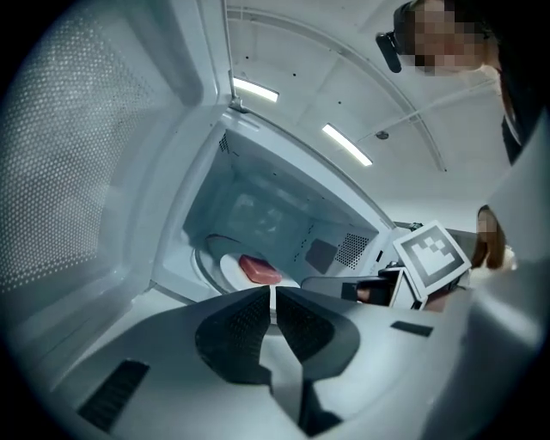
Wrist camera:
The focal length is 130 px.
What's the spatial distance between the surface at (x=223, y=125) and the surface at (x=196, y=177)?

6.4 cm

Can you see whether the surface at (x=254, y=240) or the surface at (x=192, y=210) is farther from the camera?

the surface at (x=254, y=240)

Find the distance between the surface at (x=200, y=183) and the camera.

14.1 cm

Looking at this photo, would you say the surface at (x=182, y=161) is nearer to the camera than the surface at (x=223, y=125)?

yes

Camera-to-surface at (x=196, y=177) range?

12.3 cm

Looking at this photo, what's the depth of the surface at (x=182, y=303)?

13.7 cm

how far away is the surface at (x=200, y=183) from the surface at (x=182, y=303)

16.2 cm

